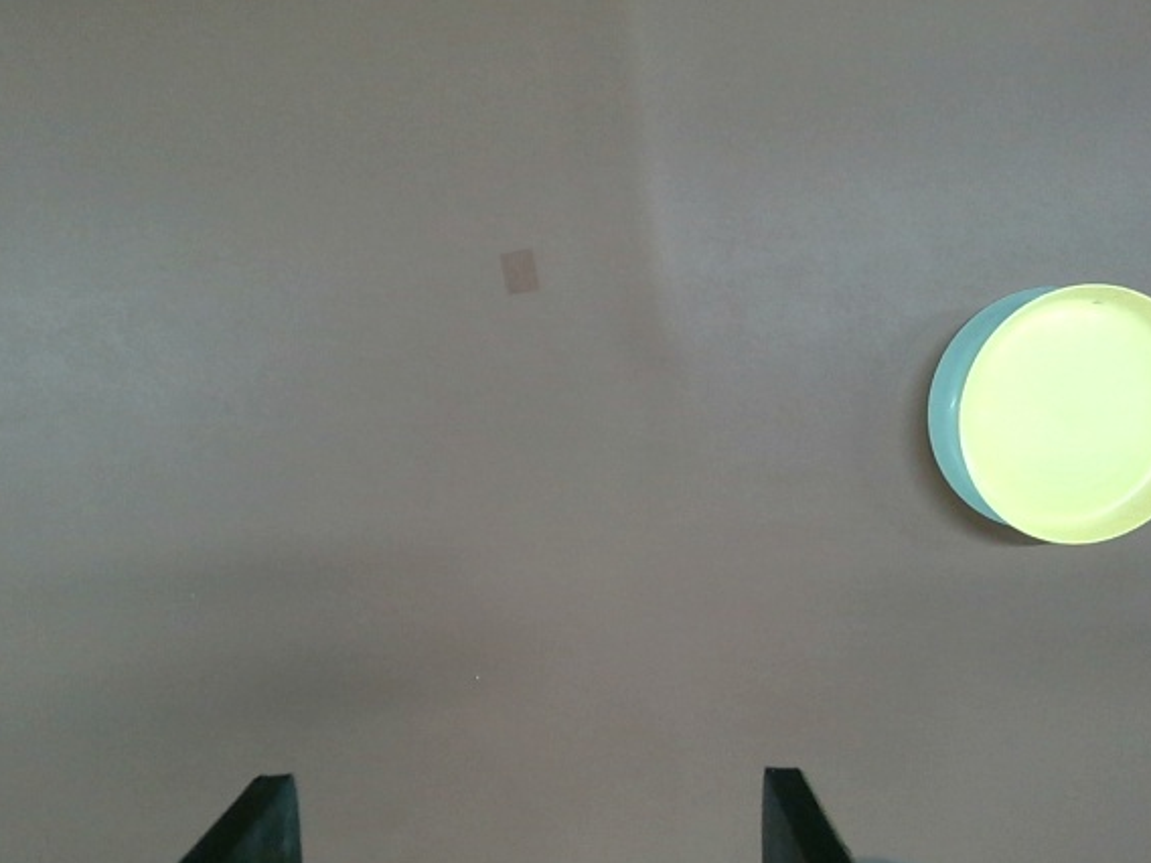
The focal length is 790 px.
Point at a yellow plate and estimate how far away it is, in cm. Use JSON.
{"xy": [1089, 389], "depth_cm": 57.1}
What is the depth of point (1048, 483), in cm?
58.2
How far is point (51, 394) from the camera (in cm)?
56.8
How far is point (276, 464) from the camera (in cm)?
57.9
